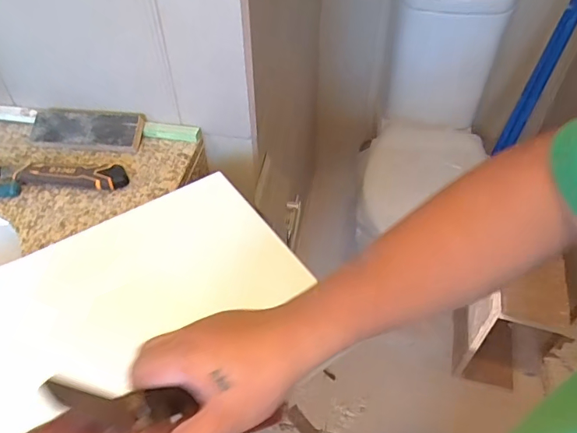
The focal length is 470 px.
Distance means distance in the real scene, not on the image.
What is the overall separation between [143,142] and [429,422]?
3.471ft

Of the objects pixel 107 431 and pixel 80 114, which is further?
pixel 80 114

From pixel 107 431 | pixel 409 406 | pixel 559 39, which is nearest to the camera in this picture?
pixel 107 431

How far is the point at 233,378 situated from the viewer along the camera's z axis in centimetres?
30.3

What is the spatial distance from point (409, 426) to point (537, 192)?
1.12 metres

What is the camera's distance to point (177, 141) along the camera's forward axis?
0.76 metres

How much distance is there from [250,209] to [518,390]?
3.691 ft

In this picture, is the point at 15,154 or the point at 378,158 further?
the point at 378,158

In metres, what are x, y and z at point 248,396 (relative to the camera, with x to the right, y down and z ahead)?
(-0.026, 0.117, 0.303)

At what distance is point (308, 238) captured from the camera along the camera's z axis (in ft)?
5.03

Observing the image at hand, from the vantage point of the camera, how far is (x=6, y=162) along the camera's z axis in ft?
2.35

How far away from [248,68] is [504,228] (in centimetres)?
44.6

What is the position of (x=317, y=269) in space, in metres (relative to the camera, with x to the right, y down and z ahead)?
(0.093, 0.171, 1.525)

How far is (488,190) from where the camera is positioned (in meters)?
0.35

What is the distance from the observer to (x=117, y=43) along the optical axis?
0.67 m

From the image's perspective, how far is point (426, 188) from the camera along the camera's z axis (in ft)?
4.36

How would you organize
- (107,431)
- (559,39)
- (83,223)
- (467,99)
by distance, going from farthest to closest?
1. (467,99)
2. (559,39)
3. (83,223)
4. (107,431)

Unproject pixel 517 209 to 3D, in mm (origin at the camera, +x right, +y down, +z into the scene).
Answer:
(162, -5, 337)

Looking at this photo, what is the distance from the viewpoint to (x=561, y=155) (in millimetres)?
333

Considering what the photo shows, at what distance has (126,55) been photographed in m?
0.68

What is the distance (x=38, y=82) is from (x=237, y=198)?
1.385ft

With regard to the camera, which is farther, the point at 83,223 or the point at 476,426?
the point at 476,426

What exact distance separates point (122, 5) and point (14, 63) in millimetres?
246
